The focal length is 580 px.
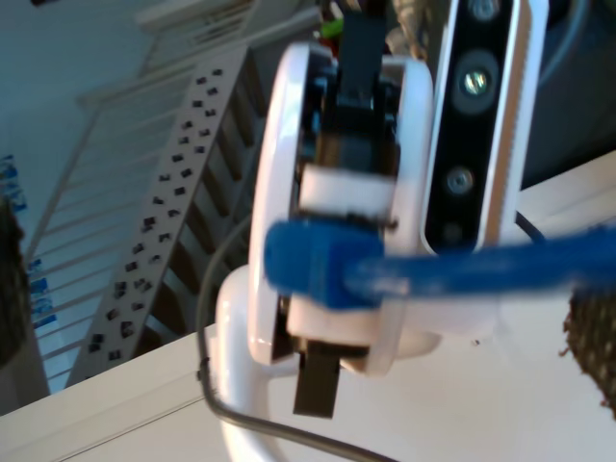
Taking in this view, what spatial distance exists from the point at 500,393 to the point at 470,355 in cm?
11.8

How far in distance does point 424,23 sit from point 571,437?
1172 millimetres

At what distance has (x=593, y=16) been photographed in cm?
106.9

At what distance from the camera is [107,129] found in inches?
128.49

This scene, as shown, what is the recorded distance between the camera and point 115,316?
9.966ft

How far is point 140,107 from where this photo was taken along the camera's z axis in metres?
3.261

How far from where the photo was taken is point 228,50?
10.535 ft

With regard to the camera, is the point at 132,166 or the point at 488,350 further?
the point at 132,166

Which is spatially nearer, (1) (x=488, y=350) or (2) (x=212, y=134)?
(1) (x=488, y=350)

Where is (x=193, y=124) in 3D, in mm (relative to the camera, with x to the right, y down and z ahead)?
(-671, -579, 3260)

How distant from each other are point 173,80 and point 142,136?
356 mm

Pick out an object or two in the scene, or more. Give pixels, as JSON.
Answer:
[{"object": "plug boot", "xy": [309, 265]}]

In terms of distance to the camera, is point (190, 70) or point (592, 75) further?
point (190, 70)

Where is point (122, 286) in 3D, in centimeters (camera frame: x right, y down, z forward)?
(-101.4, 30.2, 310.8)

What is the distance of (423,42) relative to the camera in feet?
5.559

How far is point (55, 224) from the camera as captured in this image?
336.7 cm

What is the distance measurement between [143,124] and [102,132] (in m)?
0.229

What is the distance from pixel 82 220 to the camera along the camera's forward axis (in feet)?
11.057
